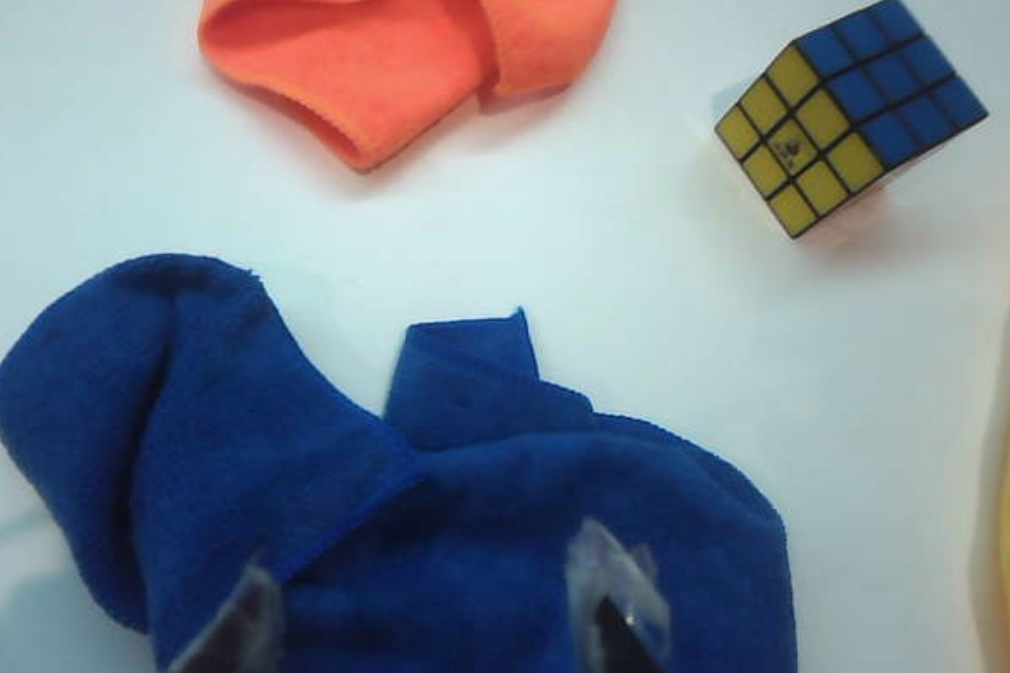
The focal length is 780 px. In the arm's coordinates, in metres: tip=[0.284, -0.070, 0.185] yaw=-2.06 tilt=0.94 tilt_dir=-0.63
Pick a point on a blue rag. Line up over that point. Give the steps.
Blue rag: at (437, 527)
Going straight down, the gripper lands at: (372, 638)
Offset right in the picture ~ 0.016 m
Offset up in the picture ~ 0.029 m
Picture right, in the arm's axes = (cos(yaw), sin(yaw)) = (cos(-2.06), sin(-2.06)) = (-0.470, -0.883)
Picture up, in the arm's axes = (-sin(yaw), cos(yaw)) = (0.883, -0.470)
Move = offset right * picture right + offset up * picture up = 0.016 * (-0.470, -0.883) + 0.029 * (0.883, -0.470) = (0.018, -0.028) m
Goal = tip + move = (0.284, -0.070) + (0.018, -0.028) = (0.302, -0.098) m
Length of the move = sqrt(0.018**2 + (-0.028)**2) = 0.033 m
Lined up to begin with (within 0.02 m)? 0.033 >= 0.02, so no
